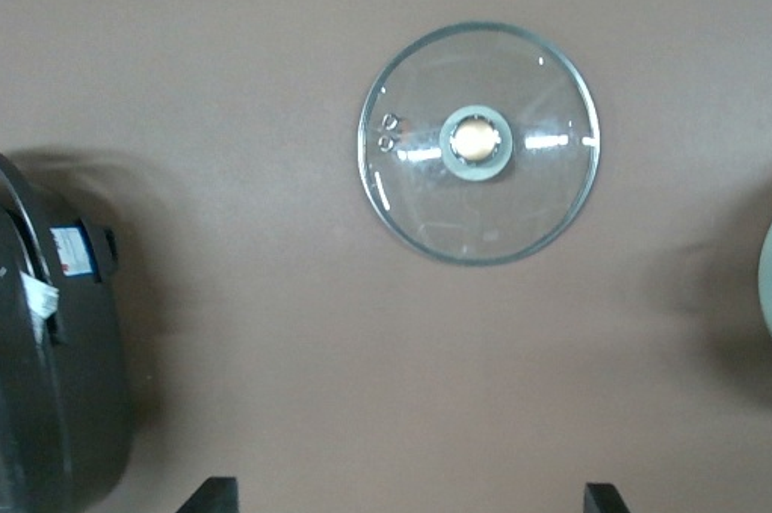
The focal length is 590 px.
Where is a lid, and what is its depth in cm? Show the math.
Location: (543, 207)
Endpoints: (357, 143), (600, 143)
Apparent span = 600 − 357 = 243 px
Physical span ≈ 24.5 cm
Depth = focal length × physical span ÷ apparent span = 590 × 24.5 ÷ 243 = 59.5 cm
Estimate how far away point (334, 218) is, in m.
0.607
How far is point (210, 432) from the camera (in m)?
0.645
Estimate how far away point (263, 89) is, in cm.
59.3
